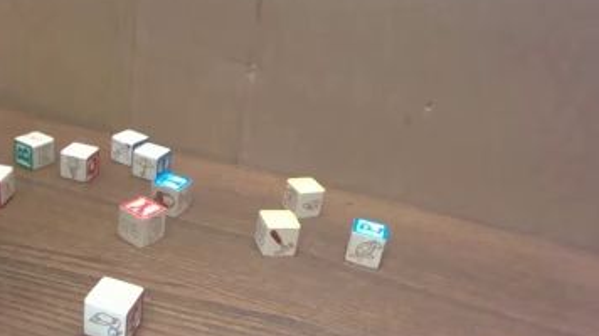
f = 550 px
From the camera, how far is point (559, 274)? In cm, please. Digits only. Answer: 55.6
What is the Euclidean distance between point (207, 244) and point (559, 274)? In cm, please. Digits only. Answer: 33.1
How much distance separates the camera from point (443, 266)? In cm, please. Digits only. Answer: 52.9
Which is nearest the camera out of point (539, 84) and point (207, 244)? Answer: point (207, 244)
Looking at this photo, what's the depth of point (429, 205)? In cm, please. Digits only. Answer: 63.5
Depth comparison between point (280, 182) and point (468, 333): which is farther? Answer: point (280, 182)
Roughly how far is point (429, 205) from point (280, 182) in the actual scene? In cm, please. Digits only. Answer: 16.6
